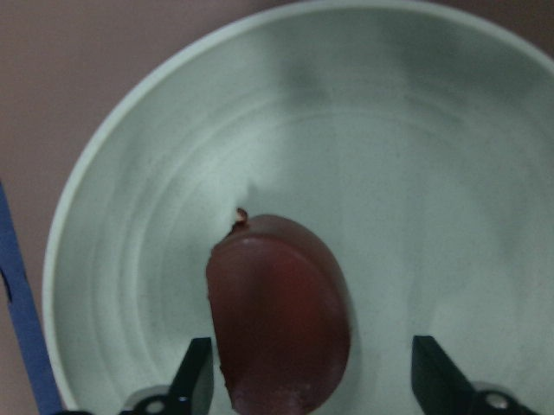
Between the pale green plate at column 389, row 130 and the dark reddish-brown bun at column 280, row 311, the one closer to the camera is the dark reddish-brown bun.
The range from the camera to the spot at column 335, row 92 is 5.2 in.
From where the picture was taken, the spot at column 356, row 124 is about 5.4 in away.
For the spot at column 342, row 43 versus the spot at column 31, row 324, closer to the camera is the spot at column 342, row 43.
